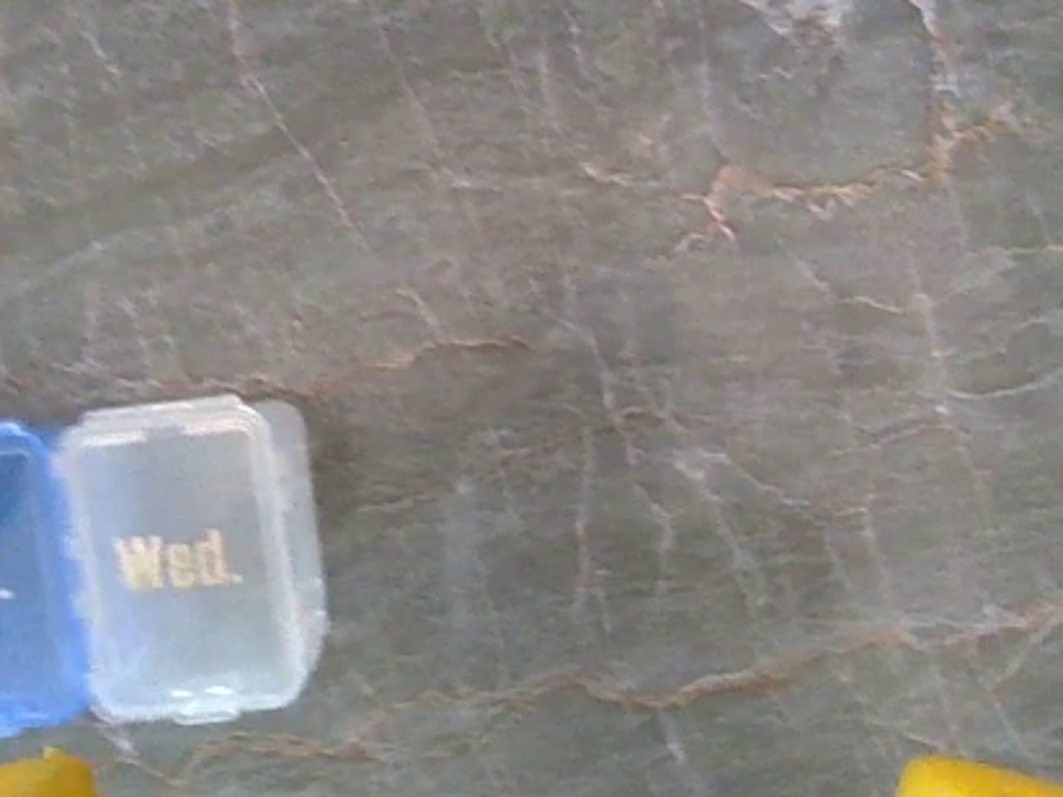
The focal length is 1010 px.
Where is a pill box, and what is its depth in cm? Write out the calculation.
Pixel: (192, 501)
Endpoints: (173, 403), (217, 717)
Span in the image = √((217 - 173)² + (717 - 403)²) = 317 px
Physical span ≈ 4.0 cm
Depth = focal length · physical span / span in the image = 1010 · 4.0 / 317 = 12.7 cm
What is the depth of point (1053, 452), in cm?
14.0
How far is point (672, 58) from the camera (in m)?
0.140
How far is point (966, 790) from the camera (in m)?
0.081
